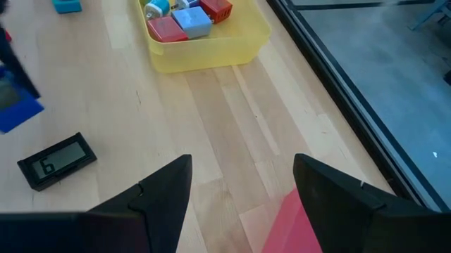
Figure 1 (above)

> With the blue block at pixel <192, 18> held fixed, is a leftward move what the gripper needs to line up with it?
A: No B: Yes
B
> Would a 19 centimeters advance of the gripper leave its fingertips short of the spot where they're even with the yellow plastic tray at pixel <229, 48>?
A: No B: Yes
B
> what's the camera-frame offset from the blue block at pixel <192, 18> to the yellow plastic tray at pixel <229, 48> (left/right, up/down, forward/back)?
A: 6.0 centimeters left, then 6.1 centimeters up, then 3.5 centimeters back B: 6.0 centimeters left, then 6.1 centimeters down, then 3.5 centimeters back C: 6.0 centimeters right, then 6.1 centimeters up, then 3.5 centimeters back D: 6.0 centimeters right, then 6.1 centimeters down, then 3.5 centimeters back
D
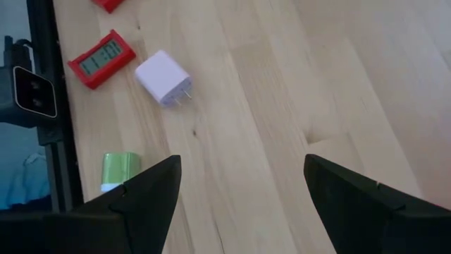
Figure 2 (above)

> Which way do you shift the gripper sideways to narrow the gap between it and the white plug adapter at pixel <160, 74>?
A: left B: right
A
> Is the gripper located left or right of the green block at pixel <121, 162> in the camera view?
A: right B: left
A
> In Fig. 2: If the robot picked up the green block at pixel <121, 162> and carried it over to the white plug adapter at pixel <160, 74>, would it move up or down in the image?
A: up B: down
A
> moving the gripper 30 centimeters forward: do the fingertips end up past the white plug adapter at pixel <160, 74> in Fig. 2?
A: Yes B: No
A
